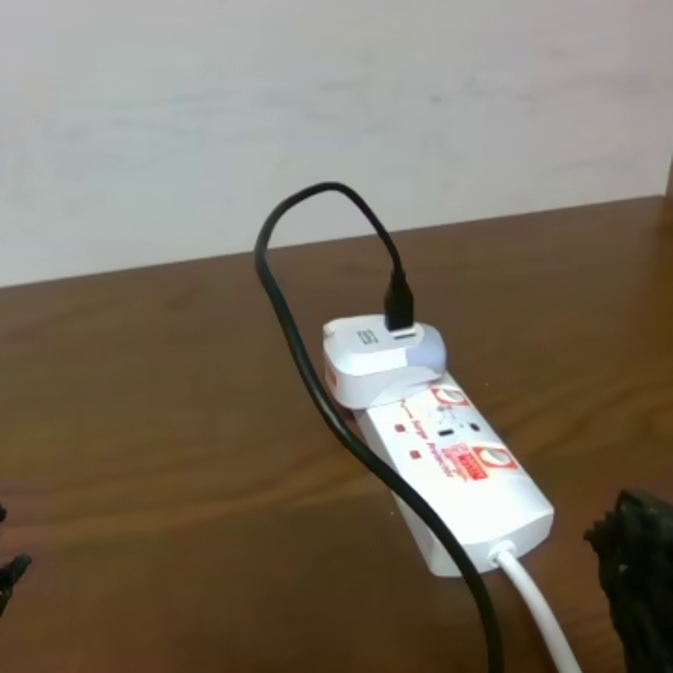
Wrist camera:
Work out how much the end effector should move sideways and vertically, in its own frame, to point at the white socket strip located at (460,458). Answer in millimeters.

88 right / 116 down

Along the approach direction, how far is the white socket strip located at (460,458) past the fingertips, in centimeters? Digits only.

18.4

